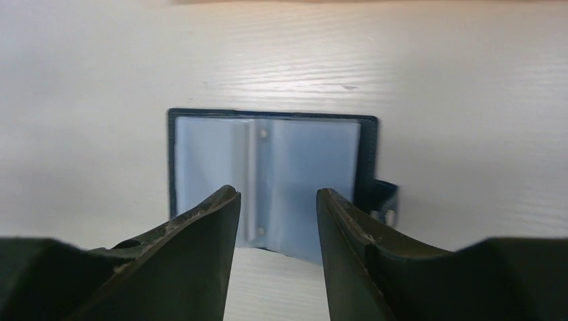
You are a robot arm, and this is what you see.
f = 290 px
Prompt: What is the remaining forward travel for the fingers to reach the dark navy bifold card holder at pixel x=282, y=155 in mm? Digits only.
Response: 52

